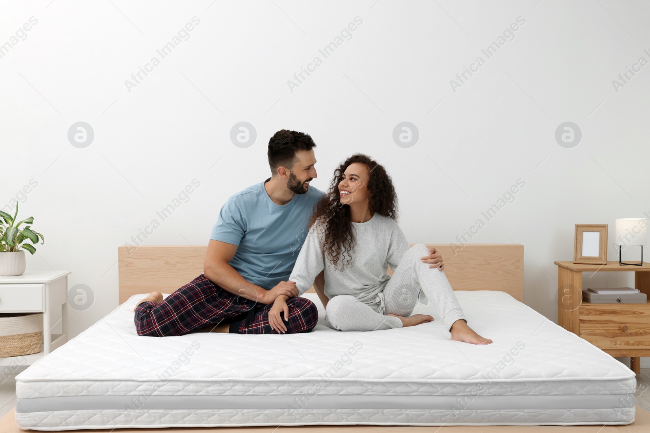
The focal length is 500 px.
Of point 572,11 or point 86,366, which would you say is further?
point 572,11

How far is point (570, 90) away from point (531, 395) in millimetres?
1920

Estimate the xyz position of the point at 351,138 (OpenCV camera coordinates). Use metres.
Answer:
(0.14, -0.42, 2.68)

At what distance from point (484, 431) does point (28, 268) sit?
2.46 metres

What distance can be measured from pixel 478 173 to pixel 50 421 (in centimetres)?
222

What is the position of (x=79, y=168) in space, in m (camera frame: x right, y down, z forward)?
(-1.32, -0.26, 2.67)

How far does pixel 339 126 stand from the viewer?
2682mm

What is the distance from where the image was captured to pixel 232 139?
2.67 metres

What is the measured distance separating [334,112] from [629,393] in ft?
6.08

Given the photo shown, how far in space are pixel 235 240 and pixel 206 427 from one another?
0.75m

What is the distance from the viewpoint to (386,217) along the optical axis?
6.45ft

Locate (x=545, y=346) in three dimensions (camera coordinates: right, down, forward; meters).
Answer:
(0.69, 0.41, 1.55)

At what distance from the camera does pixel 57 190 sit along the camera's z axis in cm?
267

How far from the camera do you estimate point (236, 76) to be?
2.67m

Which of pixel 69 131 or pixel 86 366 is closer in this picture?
pixel 86 366

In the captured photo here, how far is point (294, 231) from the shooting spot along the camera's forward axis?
2.01 meters

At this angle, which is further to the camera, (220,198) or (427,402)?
(220,198)

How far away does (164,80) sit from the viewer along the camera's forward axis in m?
2.67

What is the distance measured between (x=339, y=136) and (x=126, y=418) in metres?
1.76

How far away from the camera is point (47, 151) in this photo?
2670 millimetres

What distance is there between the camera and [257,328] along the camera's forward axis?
1.76 meters
